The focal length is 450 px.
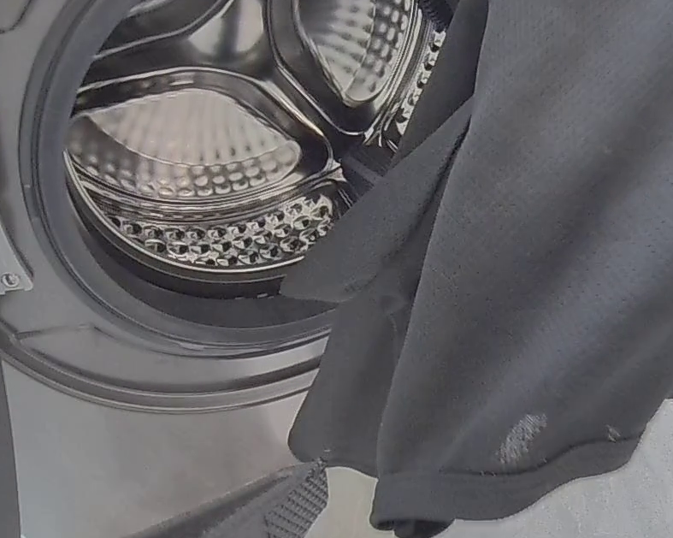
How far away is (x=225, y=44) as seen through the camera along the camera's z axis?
47.8cm

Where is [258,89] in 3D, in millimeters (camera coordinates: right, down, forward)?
(-102, -208, 531)

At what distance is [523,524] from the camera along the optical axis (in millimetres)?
563

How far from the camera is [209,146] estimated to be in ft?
1.827

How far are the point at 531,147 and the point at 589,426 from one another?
0.073m

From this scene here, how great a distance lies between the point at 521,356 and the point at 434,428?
0.032m

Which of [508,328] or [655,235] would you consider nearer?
[655,235]

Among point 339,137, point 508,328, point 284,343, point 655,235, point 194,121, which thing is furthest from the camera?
point 339,137

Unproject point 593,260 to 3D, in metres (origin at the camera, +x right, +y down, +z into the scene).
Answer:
(0.057, -0.002, 0.088)

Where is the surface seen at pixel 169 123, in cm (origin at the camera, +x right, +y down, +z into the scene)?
(-19.9, -15.9, 51.9)

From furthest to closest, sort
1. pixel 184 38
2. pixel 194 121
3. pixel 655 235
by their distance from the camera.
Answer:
pixel 194 121 > pixel 184 38 > pixel 655 235

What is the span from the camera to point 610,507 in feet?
1.892

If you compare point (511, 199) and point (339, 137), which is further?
point (339, 137)

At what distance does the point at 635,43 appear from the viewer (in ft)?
0.253

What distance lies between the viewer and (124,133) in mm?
502

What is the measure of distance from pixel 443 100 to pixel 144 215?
1.634 ft

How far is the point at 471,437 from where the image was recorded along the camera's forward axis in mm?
108

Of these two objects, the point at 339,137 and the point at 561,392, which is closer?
the point at 561,392

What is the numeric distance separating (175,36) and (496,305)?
1.568 feet

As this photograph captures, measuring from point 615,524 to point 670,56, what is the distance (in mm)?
755

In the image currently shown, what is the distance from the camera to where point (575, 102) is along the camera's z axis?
0.086m

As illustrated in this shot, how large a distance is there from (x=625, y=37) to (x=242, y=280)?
1.223 ft

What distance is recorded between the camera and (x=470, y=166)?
10.1 centimetres
